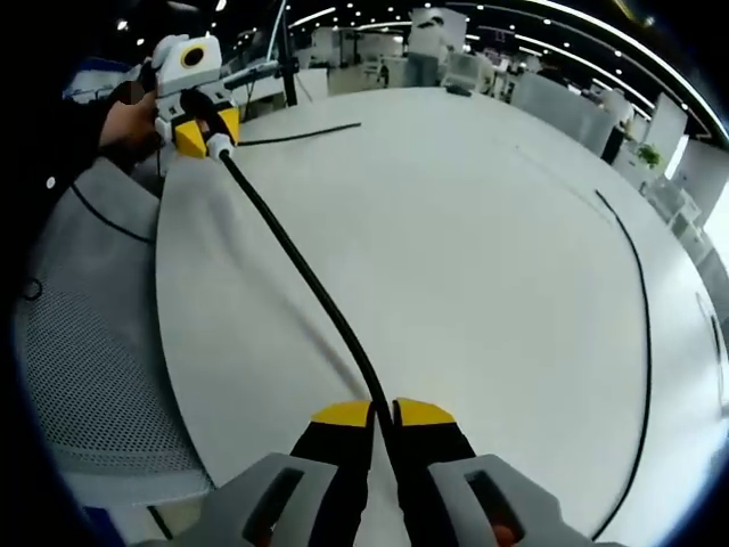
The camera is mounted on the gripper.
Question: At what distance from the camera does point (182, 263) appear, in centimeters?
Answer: 18.7 cm.

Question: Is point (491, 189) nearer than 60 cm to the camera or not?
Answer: Yep.

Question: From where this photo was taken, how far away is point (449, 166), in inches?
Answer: 11.1 in.

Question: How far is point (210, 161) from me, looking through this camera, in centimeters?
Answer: 32.2 cm.

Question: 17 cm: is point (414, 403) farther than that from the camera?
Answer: Nope.

